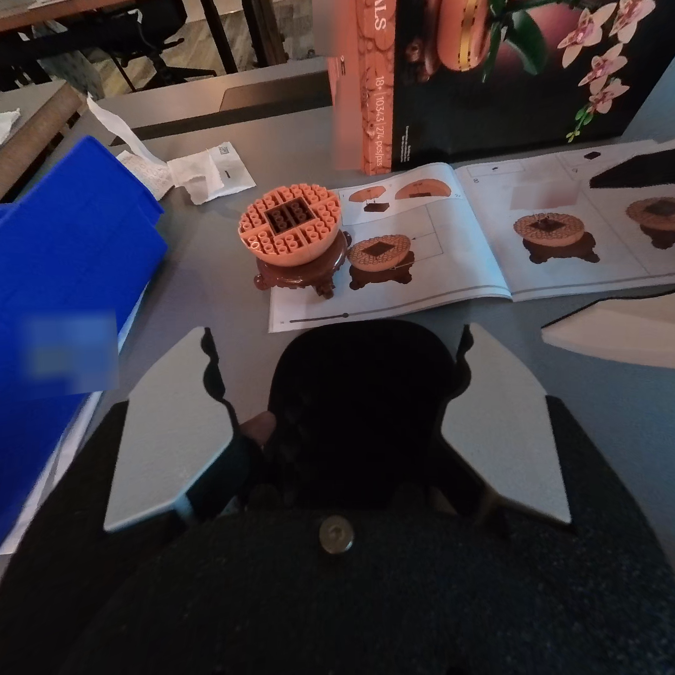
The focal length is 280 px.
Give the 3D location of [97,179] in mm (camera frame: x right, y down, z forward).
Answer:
(-176, -116, 208)

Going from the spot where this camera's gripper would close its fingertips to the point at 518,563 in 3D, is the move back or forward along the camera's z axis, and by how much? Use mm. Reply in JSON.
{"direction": "back", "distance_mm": 98}

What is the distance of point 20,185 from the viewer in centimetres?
41.2

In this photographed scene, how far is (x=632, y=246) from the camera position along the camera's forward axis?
227mm

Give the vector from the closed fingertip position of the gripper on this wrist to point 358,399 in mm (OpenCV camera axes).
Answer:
(13, 49, 38)

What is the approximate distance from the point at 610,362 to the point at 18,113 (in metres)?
0.802

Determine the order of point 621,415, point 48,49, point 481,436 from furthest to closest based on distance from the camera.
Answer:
point 48,49 > point 621,415 > point 481,436

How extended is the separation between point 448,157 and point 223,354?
1.006ft

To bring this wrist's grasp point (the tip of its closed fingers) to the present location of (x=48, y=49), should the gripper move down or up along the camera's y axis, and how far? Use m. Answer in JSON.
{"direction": "up", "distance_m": 1.321}

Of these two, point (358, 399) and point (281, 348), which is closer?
point (358, 399)

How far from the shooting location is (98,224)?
212 mm

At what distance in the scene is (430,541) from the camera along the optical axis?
49mm

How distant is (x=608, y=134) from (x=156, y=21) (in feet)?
5.832

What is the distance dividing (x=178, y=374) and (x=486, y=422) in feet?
0.304

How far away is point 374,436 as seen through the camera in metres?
0.170

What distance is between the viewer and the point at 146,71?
2526mm

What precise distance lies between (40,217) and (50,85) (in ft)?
1.903

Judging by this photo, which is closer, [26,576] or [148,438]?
[26,576]

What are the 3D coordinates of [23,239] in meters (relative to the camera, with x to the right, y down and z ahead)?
(-0.186, -0.058, 0.168)

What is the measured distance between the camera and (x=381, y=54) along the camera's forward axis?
231mm

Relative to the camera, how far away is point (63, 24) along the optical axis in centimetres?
126.4

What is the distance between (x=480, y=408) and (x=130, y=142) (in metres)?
0.456

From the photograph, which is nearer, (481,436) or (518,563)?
(518,563)

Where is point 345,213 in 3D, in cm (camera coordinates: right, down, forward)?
(0.8, -12.7, 29.2)

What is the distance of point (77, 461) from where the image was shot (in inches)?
2.63

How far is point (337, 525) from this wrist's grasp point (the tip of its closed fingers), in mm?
102

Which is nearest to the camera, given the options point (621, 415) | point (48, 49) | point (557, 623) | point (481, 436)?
point (557, 623)
